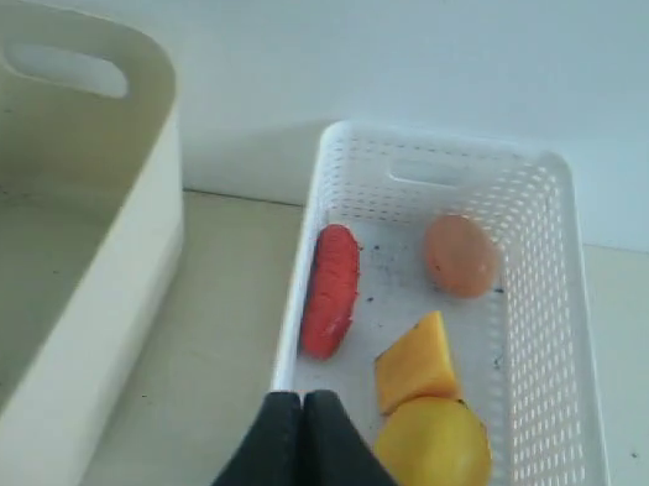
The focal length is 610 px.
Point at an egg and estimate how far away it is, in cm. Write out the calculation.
Location: (461, 256)
Edges: (461, 217), (461, 297)
Apparent size = 297 - 217 = 80 px
Physical size: about 5.3 cm
Distance from the camera = focal length * physical size / apparent size = 610 * 5.3 / 80 = 40.4 cm
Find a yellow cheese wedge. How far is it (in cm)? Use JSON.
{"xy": [414, 370], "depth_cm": 32.1}
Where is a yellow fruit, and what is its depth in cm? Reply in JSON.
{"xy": [433, 444], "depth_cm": 29.1}
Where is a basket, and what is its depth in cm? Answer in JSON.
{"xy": [521, 346], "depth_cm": 36.0}
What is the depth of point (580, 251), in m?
0.315
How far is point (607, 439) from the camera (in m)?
0.354
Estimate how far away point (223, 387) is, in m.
0.361
